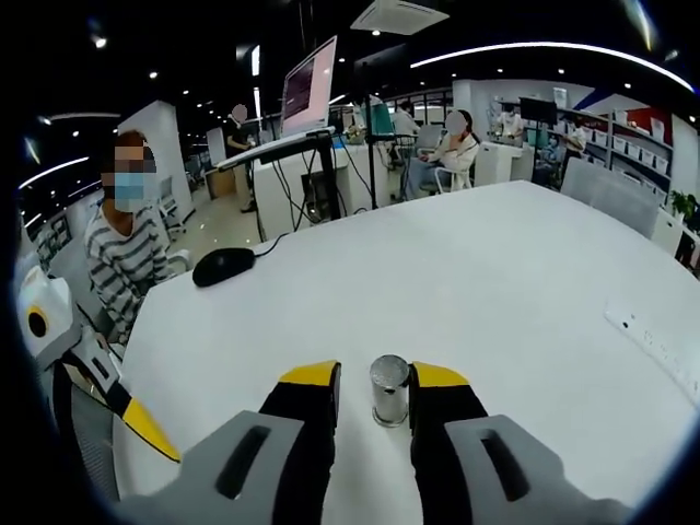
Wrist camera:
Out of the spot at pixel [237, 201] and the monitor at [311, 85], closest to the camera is the monitor at [311, 85].
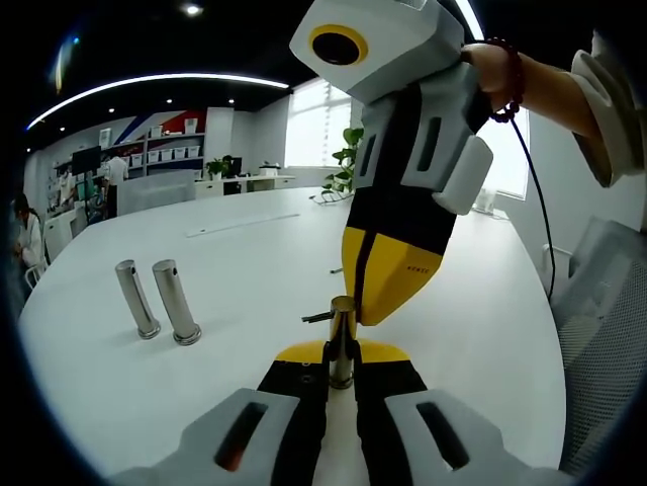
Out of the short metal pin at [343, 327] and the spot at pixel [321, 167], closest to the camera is the short metal pin at [343, 327].
